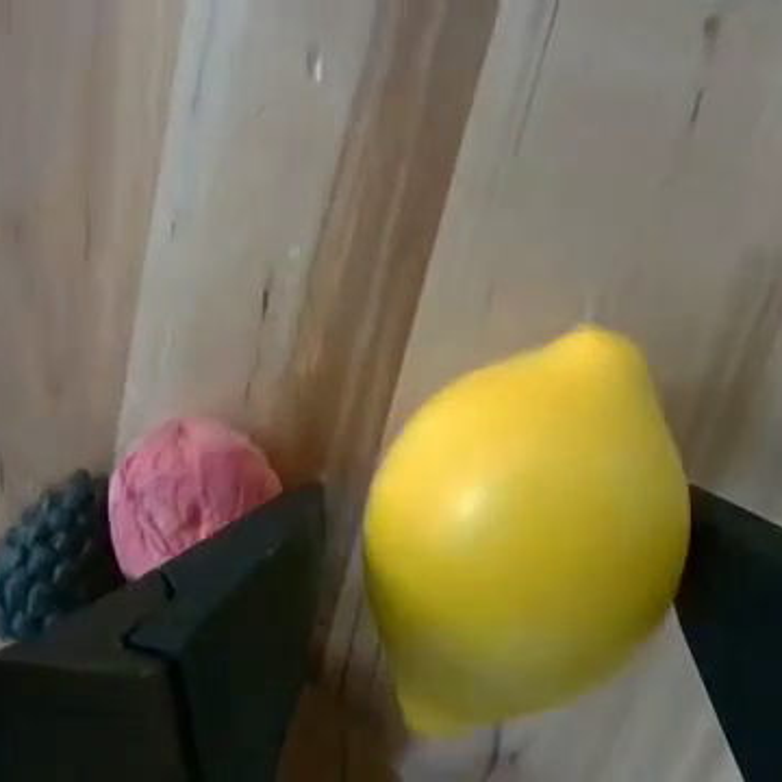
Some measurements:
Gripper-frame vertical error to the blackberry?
Down by 0.006 m
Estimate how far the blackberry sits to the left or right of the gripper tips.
Left by 0.071 m
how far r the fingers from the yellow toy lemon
0.028 m
